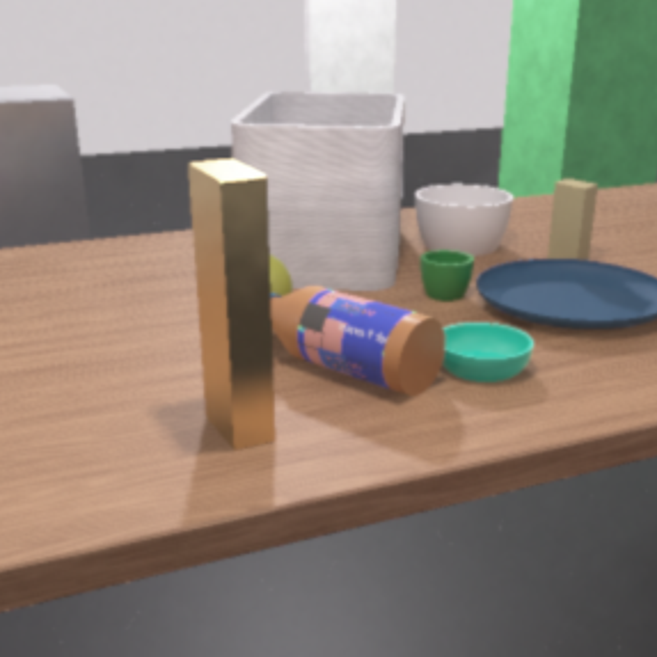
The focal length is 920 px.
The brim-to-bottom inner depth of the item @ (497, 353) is 2.2cm.
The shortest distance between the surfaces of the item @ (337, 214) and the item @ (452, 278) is 3.3cm.
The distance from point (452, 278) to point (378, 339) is 23.0cm.
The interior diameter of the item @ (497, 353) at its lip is 7.5cm.
